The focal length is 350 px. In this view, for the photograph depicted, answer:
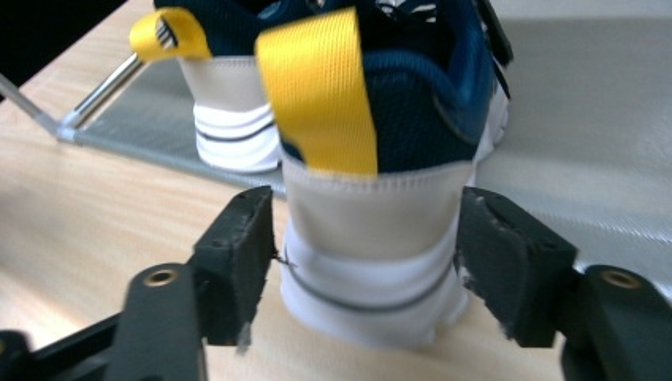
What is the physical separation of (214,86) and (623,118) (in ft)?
0.72

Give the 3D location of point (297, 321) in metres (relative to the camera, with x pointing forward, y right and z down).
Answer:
(0.165, -0.018, 0.063)

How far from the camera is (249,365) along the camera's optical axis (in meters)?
0.16

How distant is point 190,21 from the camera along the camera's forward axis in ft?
0.53

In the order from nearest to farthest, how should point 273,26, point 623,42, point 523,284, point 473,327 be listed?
point 523,284 < point 473,327 < point 273,26 < point 623,42

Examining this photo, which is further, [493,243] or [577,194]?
[577,194]

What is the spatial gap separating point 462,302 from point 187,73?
17.9cm

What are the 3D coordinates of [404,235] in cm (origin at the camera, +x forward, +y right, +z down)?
(10.0, 2.0, 1.3)

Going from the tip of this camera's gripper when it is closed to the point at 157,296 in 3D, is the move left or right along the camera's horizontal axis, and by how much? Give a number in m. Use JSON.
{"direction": "left", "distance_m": 0.041}

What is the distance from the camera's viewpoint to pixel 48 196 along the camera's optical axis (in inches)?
10.33

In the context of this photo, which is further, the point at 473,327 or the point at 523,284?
the point at 473,327

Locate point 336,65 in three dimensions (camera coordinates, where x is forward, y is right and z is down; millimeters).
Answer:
(93, 0, -33)

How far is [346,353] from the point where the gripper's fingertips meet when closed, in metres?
0.08

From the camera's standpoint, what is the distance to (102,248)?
0.22 m

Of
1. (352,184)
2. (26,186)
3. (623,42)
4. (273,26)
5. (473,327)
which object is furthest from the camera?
(26,186)

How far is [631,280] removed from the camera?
6.4cm

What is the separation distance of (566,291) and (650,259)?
11.3 cm

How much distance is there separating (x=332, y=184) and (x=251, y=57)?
0.337 feet

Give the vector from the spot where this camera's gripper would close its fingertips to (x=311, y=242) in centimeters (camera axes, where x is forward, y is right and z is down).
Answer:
(1.5, -1.8, 1.3)

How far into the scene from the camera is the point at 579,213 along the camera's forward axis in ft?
0.53

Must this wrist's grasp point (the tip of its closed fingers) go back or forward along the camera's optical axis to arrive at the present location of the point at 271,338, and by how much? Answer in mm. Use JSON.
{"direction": "forward", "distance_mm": 51}

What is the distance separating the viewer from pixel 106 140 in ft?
0.90

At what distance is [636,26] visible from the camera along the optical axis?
0.718 ft

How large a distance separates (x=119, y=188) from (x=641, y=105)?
332 millimetres

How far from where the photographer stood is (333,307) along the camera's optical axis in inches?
5.34

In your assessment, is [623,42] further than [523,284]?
Yes

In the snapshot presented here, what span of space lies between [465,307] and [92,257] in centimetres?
22.2
